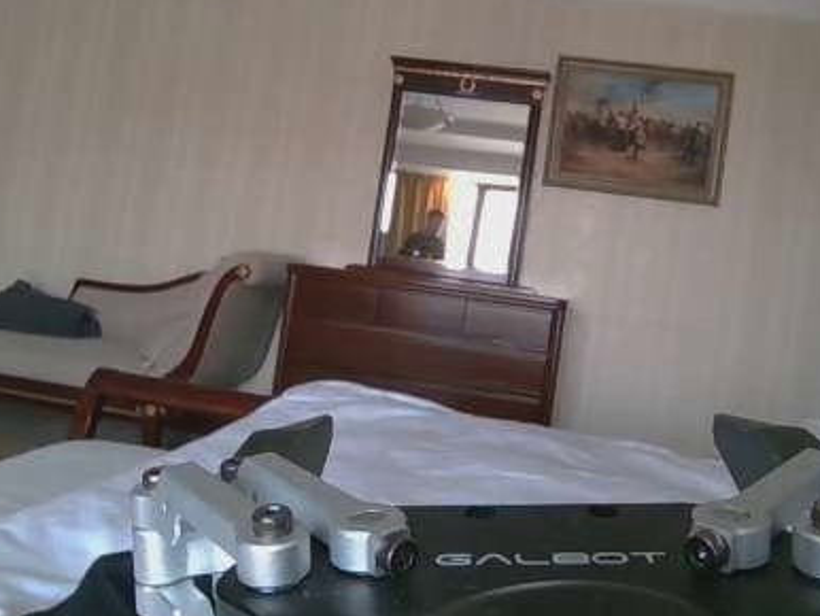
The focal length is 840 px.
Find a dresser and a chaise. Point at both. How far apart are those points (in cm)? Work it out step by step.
Dresser: pixel (472, 347), depth ≈ 325.5 cm
Chaise: pixel (200, 326), depth ≈ 311.3 cm
Offset across the image ≈ 101.2 cm
Depth offset = 325.5 - 311.3 = 14.2 cm
Total distance = sqrt(offset across the image^2 + depth offset^2) = sqrt(101.2^2 + 14.2^2) = 102.2 cm
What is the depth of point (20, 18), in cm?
397.1
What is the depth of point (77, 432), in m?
1.880
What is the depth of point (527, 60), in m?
3.728
